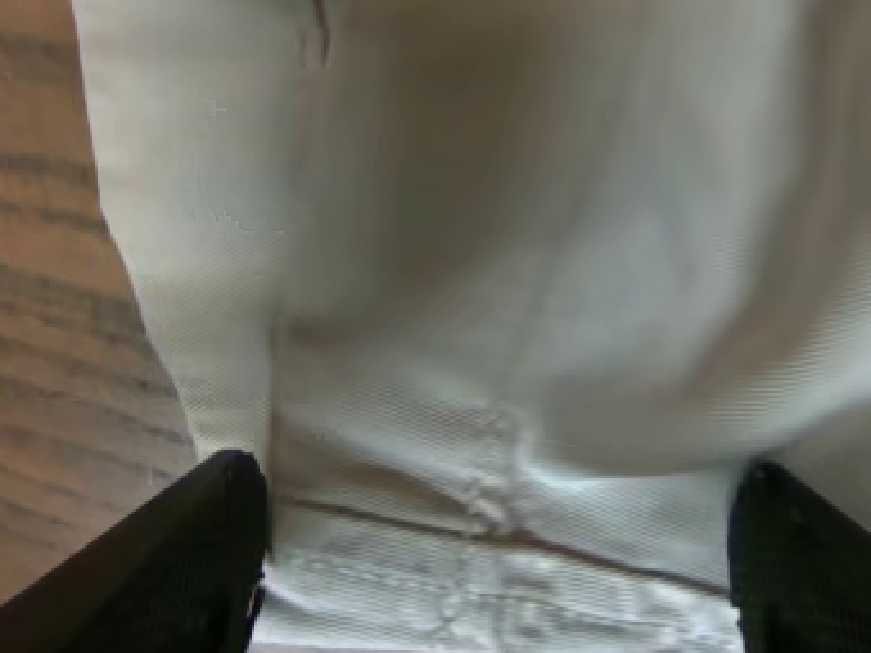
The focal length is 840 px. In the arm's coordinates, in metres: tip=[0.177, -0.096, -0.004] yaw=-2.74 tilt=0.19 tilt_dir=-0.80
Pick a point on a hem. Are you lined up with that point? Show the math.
Hem: pixel (502, 564)
Where the gripper would land: (498, 489)
Error right in the image ≈ 0.001 m
Error up in the image ≈ -0.011 m
Image right, in the arm's axes = (cos(yaw), sin(yaw)) = (cos(-2.74), sin(-2.74)) = (-0.920, -0.391)
Image up, in the arm's axes = (-sin(yaw), cos(yaw)) = (0.391, -0.920)
Move = error right × image right + error up × image up = 0.001 × (-0.920, -0.391) + (-0.011) × (0.391, -0.920) = (-0.005, 0.010) m
Target = tip + move = (0.177, -0.096) + (-0.005, 0.010) = (0.172, -0.086) m
Length of the move = √((-0.005)² + 0.010²) = 0.011 m
Lined up (within 0.02 m)? 0.011 < 0.02, so yes
